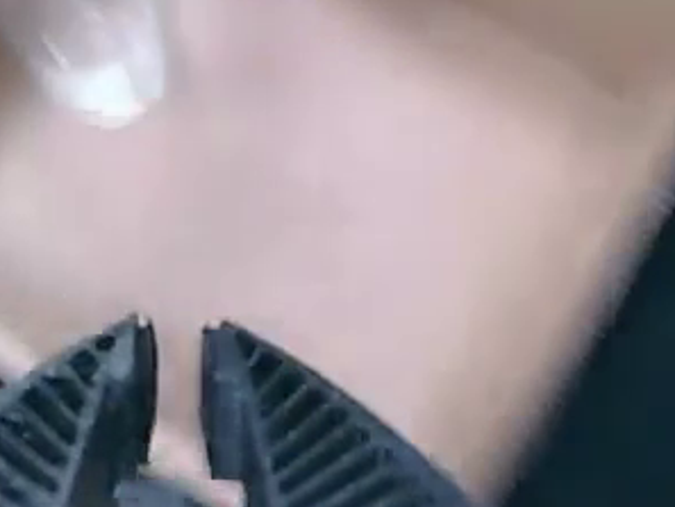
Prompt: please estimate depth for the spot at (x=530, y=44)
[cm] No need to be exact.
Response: Maybe 26 cm.

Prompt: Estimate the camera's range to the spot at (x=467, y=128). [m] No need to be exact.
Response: 0.26 m or so.

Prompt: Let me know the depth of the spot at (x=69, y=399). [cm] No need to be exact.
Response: Approximately 11 cm.

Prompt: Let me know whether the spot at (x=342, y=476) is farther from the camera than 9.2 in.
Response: No

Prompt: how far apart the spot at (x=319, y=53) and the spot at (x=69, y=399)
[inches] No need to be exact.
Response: Around 6 in.

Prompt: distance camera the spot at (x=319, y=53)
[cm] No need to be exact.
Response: Roughly 25 cm.

